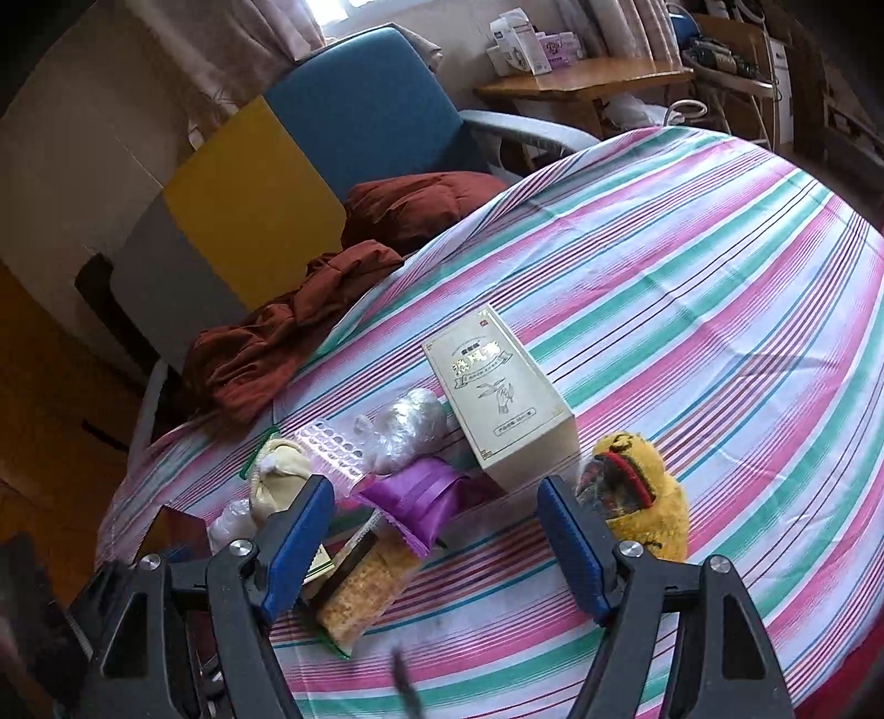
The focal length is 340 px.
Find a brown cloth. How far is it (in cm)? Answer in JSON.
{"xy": [237, 368], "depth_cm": 32.6}
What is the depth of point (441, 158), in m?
0.704
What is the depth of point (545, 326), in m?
0.242
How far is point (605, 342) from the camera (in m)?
0.213
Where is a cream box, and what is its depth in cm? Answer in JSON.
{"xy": [520, 430], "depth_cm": 15.8}
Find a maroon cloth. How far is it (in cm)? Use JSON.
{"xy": [406, 210], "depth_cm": 46.9}
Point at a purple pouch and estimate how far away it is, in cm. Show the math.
Position in the image: (419, 498)
Edges: (392, 523), (446, 462)
Size in pixels = sqrt((446 - 392)^2 + (523 - 462)^2) = 81 px
Physical size ≈ 4.6 cm
Depth = focal length * physical size / size in pixels = 340 * 4.6 / 81 = 19.3 cm
